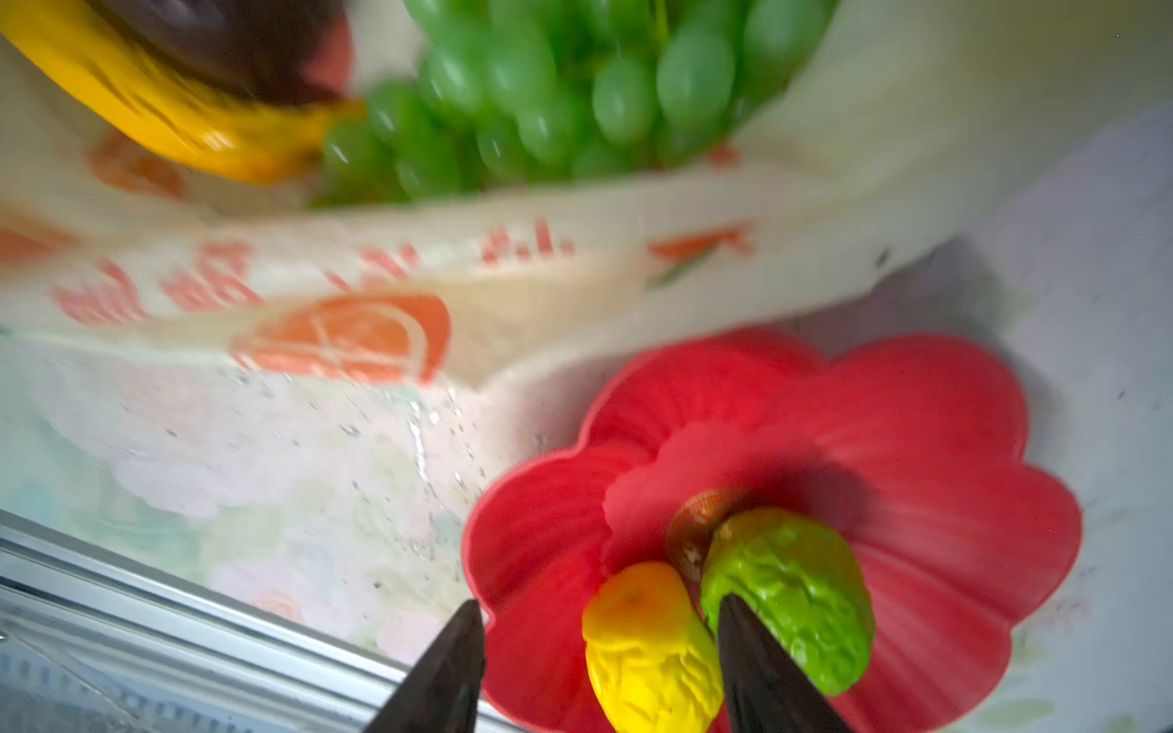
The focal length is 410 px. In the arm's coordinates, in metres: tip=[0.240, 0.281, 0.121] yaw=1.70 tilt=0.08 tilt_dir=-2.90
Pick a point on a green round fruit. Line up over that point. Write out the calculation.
Green round fruit: pixel (779, 558)
Spot straight below the gripper: (593, 403)
Error right in the picture ≈ 0.080 m
Error up in the picture ≈ -0.049 m
Picture right, in the arm's axes = (cos(yaw), sin(yaw)) = (cos(1.70), sin(1.70)) = (-0.129, 0.992)
Picture up, in the arm's axes = (-sin(yaw), cos(yaw)) = (-0.992, -0.129)
Move = error right × picture right + error up × picture up = 0.080 × (-0.129, 0.992) + (-0.049) × (-0.992, -0.129) = (0.038, 0.086) m
Goal = tip + move = (0.240, 0.281) + (0.038, 0.086) = (0.278, 0.367) m
Distance to move = √(0.038² + 0.086²) = 0.094 m
Lined up before the move (within 0.02 m)? 0.094 ≥ 0.02, so no
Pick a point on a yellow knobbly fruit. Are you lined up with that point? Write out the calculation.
Yellow knobbly fruit: pixel (654, 665)
Spot straight below the gripper: (593, 403)
Error right in the picture ≈ 0.026 m
Error up in the picture ≈ -0.088 m
Picture right, in the arm's axes = (cos(yaw), sin(yaw)) = (cos(1.70), sin(1.70)) = (-0.129, 0.992)
Picture up, in the arm's axes = (-sin(yaw), cos(yaw)) = (-0.992, -0.129)
Move = error right × picture right + error up × picture up = 0.026 × (-0.129, 0.992) + (-0.088) × (-0.992, -0.129) = (0.084, 0.037) m
Goal = tip + move = (0.240, 0.281) + (0.084, 0.037) = (0.324, 0.318) m
Distance to move = √(0.084² + 0.037²) = 0.092 m
Lined up (within 0.02 m)? 0.092 ≥ 0.02, so no
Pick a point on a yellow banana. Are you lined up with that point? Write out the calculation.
Yellow banana: pixel (246, 141)
Spot straight below the gripper: (593, 403)
Error right in the picture ≈ -0.111 m
Error up in the picture ≈ 0.100 m
Picture right, in the arm's axes = (cos(yaw), sin(yaw)) = (cos(1.70), sin(1.70)) = (-0.129, 0.992)
Picture up, in the arm's axes = (-sin(yaw), cos(yaw)) = (-0.992, -0.129)
Move = error right × picture right + error up × picture up = -0.111 × (-0.129, 0.992) + 0.100 × (-0.992, -0.129) = (-0.085, -0.123) m
Goal = tip + move = (0.240, 0.281) + (-0.085, -0.123) = (0.155, 0.158) m
Distance to move = √((-0.085)² + (-0.123)²) = 0.150 m
Lined up (within 0.02 m)? 0.150 ≥ 0.02, so no
